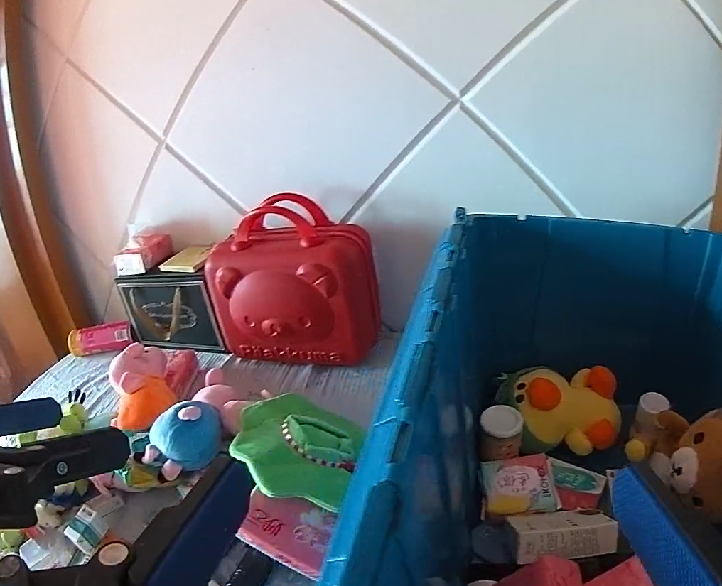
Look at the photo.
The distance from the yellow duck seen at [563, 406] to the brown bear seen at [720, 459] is 233 mm.
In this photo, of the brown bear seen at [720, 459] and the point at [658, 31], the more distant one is the point at [658, 31].
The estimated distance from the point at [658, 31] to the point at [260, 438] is 840 mm.
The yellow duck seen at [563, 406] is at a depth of 511 mm.
